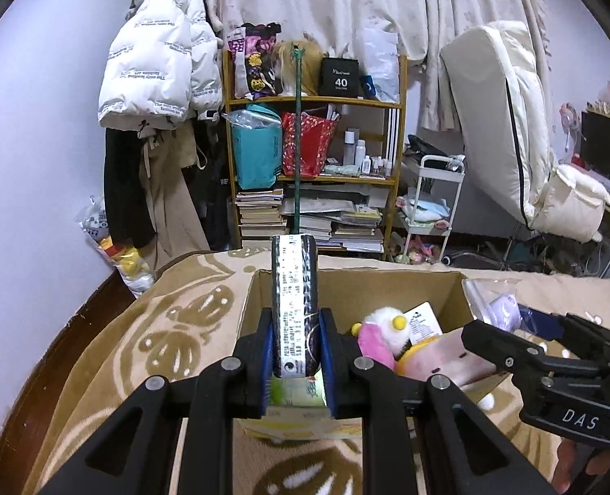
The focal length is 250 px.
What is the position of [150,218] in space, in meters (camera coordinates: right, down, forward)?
(-0.609, -0.117, 0.856)

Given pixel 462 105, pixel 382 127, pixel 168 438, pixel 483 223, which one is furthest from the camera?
pixel 483 223

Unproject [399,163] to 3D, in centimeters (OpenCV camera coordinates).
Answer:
(38.2, -33.7, 92.2)

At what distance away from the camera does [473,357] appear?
15.6cm

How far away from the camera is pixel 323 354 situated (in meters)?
0.093

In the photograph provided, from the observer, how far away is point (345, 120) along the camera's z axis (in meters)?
1.106

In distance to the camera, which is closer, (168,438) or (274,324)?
(168,438)

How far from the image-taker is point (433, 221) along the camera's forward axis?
3.005 ft

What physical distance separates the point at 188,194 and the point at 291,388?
3.076 feet

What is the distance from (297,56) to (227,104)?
326mm

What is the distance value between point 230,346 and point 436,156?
2.821 ft

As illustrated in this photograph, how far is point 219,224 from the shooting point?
1099 millimetres

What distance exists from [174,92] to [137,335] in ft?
2.052

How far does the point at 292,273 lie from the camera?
109 mm

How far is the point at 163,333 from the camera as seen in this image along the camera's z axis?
31.8cm

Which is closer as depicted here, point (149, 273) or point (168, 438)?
point (168, 438)

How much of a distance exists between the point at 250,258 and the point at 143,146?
64.5cm

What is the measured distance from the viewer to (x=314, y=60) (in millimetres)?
777

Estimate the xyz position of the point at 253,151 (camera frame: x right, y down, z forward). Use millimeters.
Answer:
(-191, -356, 874)

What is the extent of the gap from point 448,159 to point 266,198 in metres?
0.730

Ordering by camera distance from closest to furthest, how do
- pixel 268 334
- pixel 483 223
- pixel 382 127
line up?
pixel 268 334, pixel 382 127, pixel 483 223

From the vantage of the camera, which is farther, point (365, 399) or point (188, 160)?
point (188, 160)

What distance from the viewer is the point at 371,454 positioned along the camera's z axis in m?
0.042
